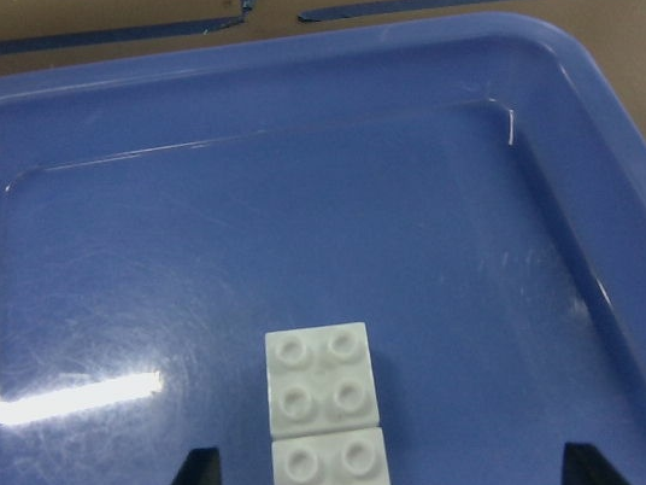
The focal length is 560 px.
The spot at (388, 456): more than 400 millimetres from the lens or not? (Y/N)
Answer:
N
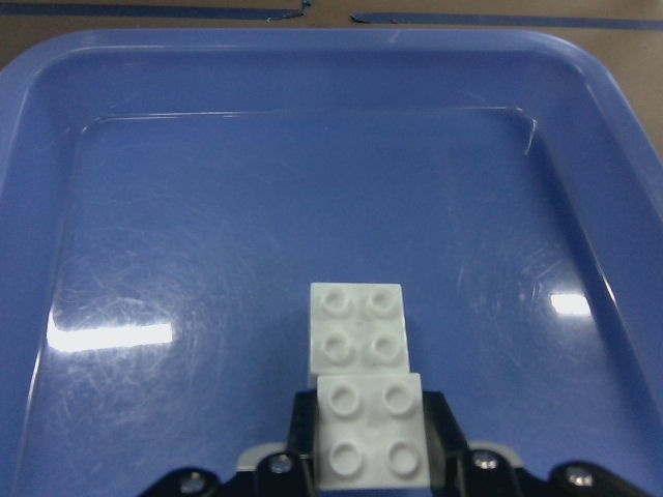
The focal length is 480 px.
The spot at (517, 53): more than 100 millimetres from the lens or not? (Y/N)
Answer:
Y
